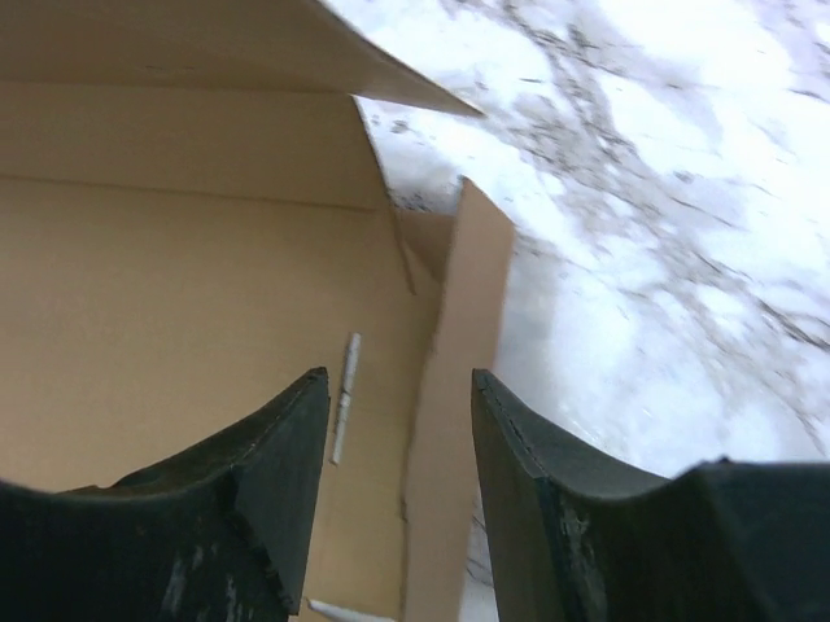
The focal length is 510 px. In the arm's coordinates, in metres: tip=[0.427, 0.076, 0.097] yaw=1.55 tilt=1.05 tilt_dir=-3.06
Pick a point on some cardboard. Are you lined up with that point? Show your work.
Cardboard: pixel (202, 233)
Going straight down, the gripper lands at: (440, 388)
Gap right in the image ≈ -0.122 m
Gap up in the image ≈ 0.080 m
Image right, in the arm's axes = (cos(yaw), sin(yaw)) = (cos(1.55), sin(1.55)) = (0.021, 1.000)
Image up, in the arm's axes = (-sin(yaw), cos(yaw)) = (-1.000, 0.021)
Move = gap right · image right + gap up · image up = -0.122 · (0.021, 1.000) + 0.080 · (-1.000, 0.021) = (-0.083, -0.120) m
Target = tip + move = (0.427, 0.076) + (-0.083, -0.120) = (0.344, -0.044) m
Distance to move = √((-0.083)² + (-0.120)²) = 0.146 m
Lined up (within 0.02 m)? 0.146 ≥ 0.02, so no
